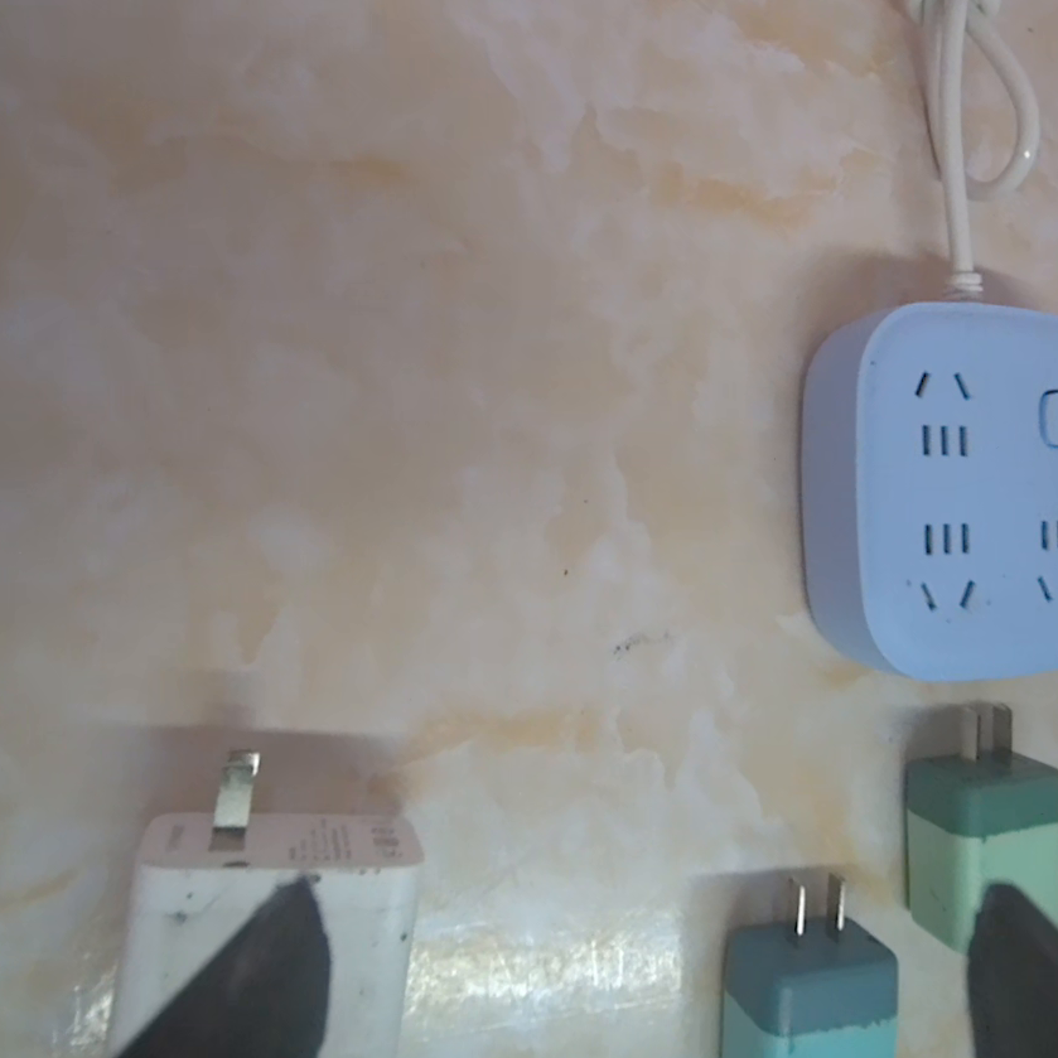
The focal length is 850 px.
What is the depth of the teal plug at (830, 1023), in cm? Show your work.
True span: about 4.5 cm
Edges: (723, 1019), (895, 1026)
Span in pixels = sqrt((895 - 723)^2 + (1026 - 1019)^2) = 172 px
Depth = focal length * true span / span in pixels = 850 * 4.5 / 172 = 22.2 cm
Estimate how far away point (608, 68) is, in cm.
23.1
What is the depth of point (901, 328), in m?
0.23
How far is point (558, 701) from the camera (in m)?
0.22
